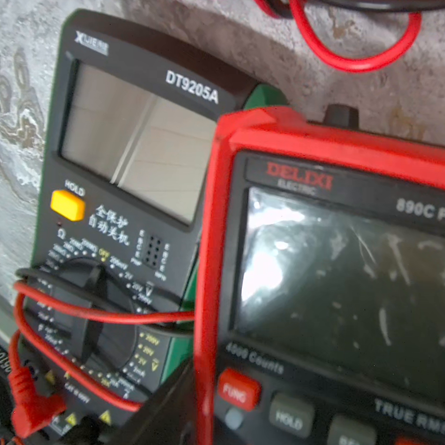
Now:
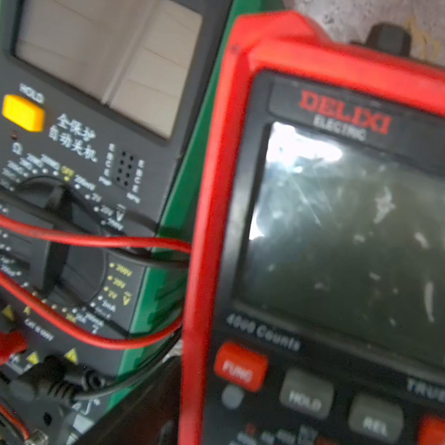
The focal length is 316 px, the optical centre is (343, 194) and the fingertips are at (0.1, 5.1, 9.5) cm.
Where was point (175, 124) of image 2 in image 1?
[196, 212]
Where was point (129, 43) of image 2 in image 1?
[157, 147]
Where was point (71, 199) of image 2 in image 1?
[106, 277]
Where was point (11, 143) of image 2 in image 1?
[56, 229]
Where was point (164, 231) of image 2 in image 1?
[187, 304]
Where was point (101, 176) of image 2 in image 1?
[132, 257]
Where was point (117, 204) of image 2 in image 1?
[146, 282]
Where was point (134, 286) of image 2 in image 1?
[161, 354]
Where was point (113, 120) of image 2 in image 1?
[143, 211]
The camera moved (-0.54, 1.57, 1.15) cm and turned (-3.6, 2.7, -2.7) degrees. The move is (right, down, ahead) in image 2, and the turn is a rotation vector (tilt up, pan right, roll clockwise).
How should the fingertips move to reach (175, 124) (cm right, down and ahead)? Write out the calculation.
In image 1: (196, 212)
Lens distortion: small, but non-square pixels can throw off triangulation
Depth by eye ≈ 8.8 cm
Right of the camera ≈ -4.7 cm
Down from the camera ≈ -1.8 cm
From the fingertips = (right, down, depth) − fingertips = (-4.7, -1.8, 8.8) − (0.1, 5.1, 9.5) = (-4.8, -6.9, -0.7) cm
Between the fingers? no
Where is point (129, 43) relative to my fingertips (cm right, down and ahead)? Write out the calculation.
In image 1: (157, 147)
Lens distortion: small, but non-square pixels can throw off triangulation
Depth by eye ≈ 8.9 cm
Right of the camera ≈ -6.0 cm
Down from the camera ≈ -4.0 cm
From the fingertips = (right, down, depth) − fingertips = (-6.0, -4.0, 8.9) − (0.1, 5.1, 9.5) = (-6.1, -9.1, -0.6) cm
Between the fingers? no
